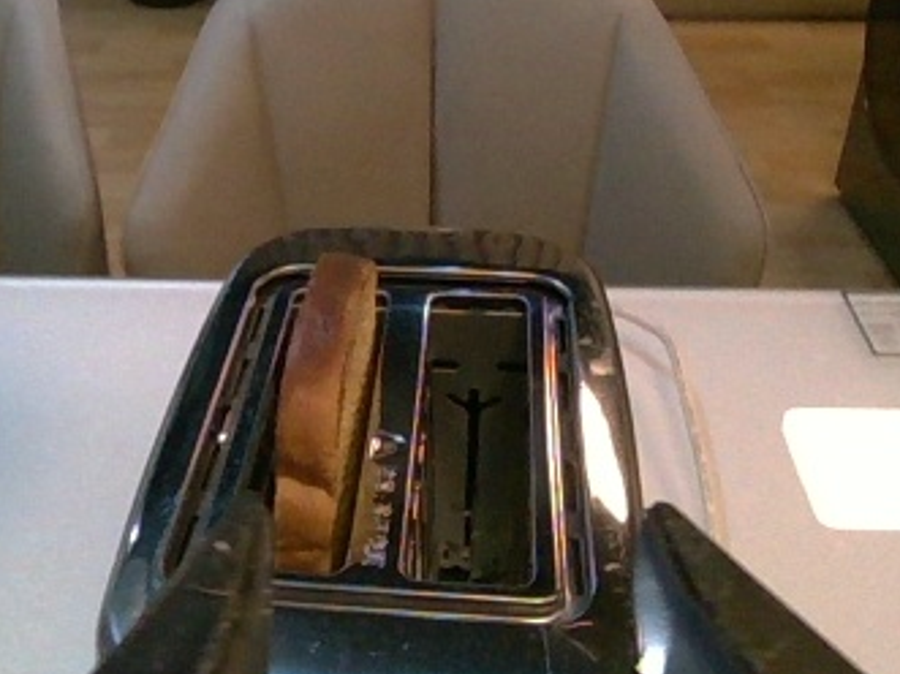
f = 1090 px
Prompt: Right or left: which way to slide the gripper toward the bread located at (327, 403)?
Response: left

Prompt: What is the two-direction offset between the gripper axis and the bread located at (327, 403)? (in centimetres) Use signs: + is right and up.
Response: (-1.8, -11.2)

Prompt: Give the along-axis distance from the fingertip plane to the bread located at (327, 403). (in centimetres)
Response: 17.5

